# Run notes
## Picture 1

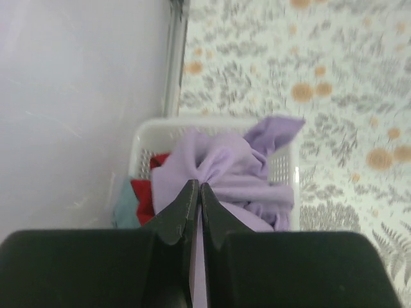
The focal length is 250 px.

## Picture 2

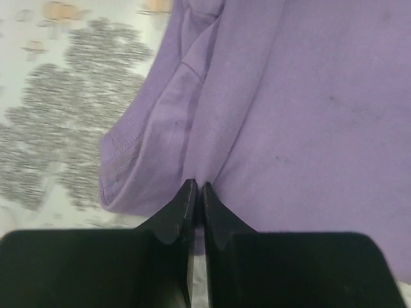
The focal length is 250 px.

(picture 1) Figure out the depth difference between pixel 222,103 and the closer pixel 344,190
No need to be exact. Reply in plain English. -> 7 cm.
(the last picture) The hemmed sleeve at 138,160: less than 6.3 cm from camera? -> Nope
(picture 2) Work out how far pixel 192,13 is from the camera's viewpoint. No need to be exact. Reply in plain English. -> Looks like 16 cm.
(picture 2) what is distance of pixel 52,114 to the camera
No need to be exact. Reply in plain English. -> The camera is 16 cm from pixel 52,114.
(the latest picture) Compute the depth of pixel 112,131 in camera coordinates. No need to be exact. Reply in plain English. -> 16 cm.
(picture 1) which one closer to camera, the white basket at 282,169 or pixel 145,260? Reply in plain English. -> Pixel 145,260, it seems.
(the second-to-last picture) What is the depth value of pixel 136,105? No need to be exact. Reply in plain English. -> Somewhere near 44 cm.
